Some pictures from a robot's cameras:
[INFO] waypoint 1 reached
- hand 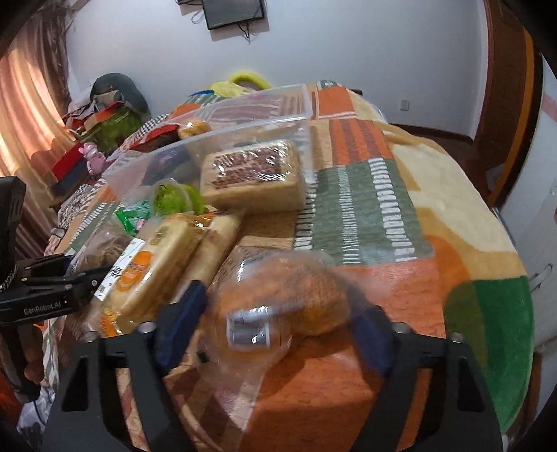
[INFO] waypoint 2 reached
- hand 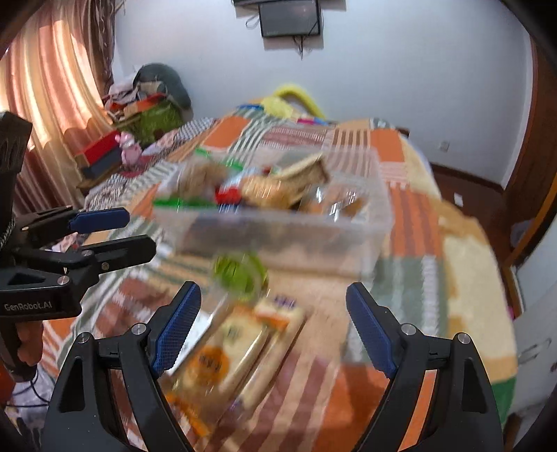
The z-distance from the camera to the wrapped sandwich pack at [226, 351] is 123 millimeters.
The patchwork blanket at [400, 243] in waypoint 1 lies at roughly 127 millimeters from the camera.
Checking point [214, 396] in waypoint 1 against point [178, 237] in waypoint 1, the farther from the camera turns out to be point [178, 237] in waypoint 1.
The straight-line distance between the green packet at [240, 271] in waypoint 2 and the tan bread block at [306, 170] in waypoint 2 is 133 millimeters.
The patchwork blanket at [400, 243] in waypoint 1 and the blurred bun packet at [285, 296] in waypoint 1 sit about 91 millimeters from each other.
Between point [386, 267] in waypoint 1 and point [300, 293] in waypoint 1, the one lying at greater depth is point [386, 267] in waypoint 1.
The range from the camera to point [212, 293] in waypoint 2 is 180 millimeters.
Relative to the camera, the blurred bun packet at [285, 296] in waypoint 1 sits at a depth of 90 millimeters.
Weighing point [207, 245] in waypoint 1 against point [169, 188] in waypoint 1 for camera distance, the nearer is point [207, 245] in waypoint 1.
